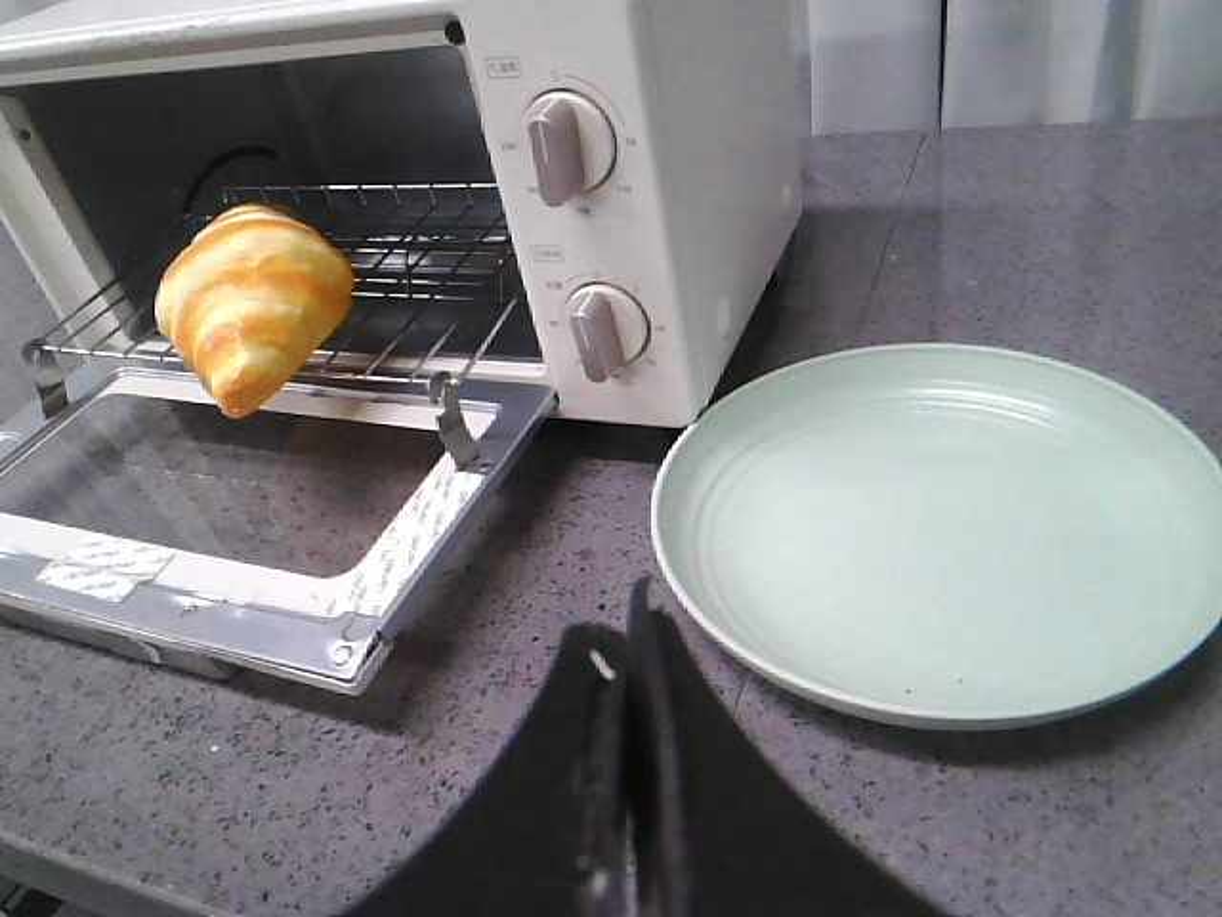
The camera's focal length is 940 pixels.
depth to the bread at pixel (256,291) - 14.9 inches.
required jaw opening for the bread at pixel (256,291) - 3.0 inches.
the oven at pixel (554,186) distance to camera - 12.8 inches.
